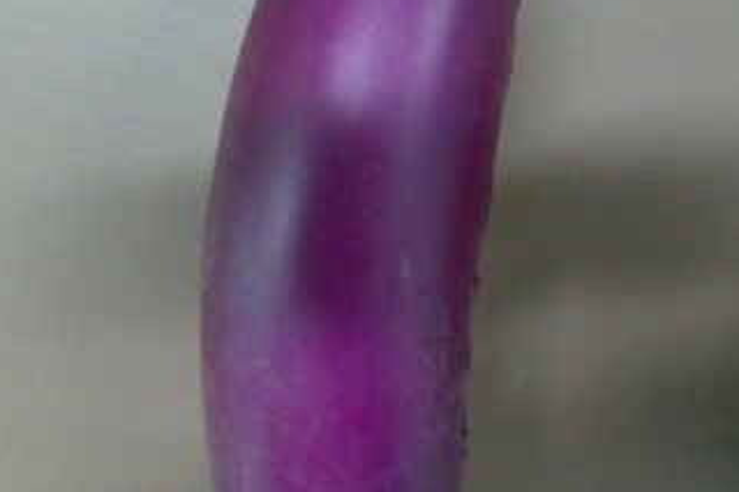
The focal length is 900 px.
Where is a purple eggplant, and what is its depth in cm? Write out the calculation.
Position in the image: (349, 195)
Edge pixels: (204, 296), (468, 320)
Span in the image = sqrt((468 - 204)^2 + (320 - 296)^2) = 265 px
Real span ≈ 3.3 cm
Distance = focal length * real span / span in the image = 900 * 3.3 / 265 = 11.2 cm
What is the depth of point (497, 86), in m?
0.109
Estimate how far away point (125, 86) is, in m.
0.170
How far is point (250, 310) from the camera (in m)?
0.108
